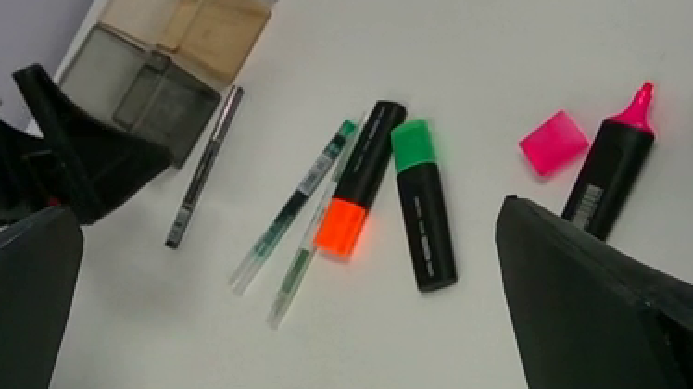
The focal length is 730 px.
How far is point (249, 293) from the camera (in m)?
0.503
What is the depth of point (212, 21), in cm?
59.5
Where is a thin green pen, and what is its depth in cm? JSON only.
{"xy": [275, 232], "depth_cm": 50.9}
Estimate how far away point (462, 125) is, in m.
0.446
